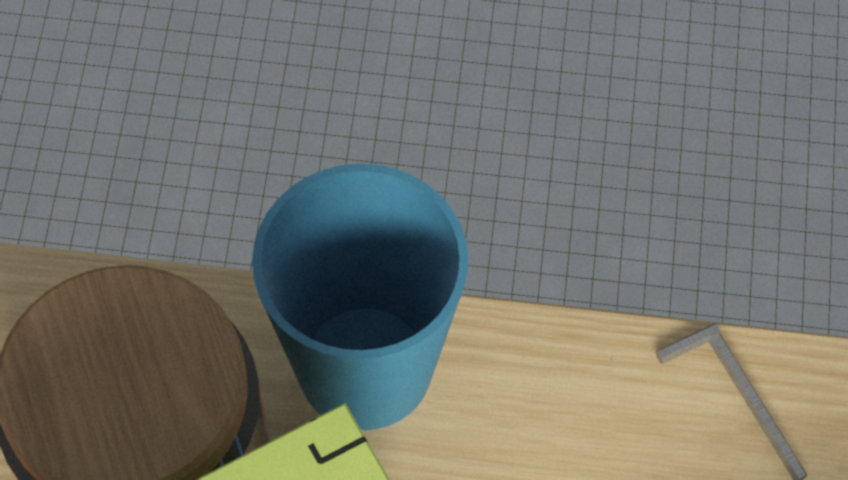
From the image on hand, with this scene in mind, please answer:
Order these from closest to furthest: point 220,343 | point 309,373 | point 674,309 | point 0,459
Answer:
1. point 220,343
2. point 309,373
3. point 0,459
4. point 674,309

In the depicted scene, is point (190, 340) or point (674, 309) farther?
point (674, 309)

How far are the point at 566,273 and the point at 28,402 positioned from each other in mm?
1111

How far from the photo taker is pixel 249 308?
2.513 feet

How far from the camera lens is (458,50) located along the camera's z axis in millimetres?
1785

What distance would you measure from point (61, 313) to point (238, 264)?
1073 millimetres

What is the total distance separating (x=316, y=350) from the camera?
65.5cm

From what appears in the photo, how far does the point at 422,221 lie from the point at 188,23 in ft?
3.723

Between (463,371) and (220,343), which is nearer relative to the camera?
(220,343)

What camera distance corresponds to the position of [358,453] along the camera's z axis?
55.1cm

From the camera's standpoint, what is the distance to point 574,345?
76.0 cm

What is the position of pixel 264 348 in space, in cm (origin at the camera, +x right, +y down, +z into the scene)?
(-6.1, 4.1, 75.9)

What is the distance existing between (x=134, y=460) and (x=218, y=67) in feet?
3.945

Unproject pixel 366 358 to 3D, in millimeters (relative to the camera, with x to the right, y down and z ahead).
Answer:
(-19, 39, 654)

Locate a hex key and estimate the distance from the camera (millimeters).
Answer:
[743,388], 748 millimeters

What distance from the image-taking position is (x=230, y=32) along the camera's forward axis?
1.791 m

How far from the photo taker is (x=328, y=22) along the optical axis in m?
1.797

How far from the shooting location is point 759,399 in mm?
746
